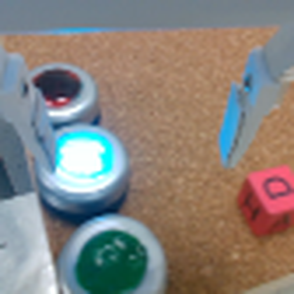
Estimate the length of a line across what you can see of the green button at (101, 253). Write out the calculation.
Actual span ≈ 6.3 cm
Opposite edges: (61, 253), (162, 253)
Span in the image = 162 - 61 = 101 px
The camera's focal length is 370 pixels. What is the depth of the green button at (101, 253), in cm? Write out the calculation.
Distance = focal length * actual span / span in the image = 370 * 6.3 / 101 = 23.1 cm
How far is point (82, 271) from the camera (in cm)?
21.4
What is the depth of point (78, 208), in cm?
25.2
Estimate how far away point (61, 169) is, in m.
0.25
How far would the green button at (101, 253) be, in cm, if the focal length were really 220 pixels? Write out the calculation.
Distance = focal length * actual span / span in the image = 220 * 6.3 / 101 = 13.7 cm
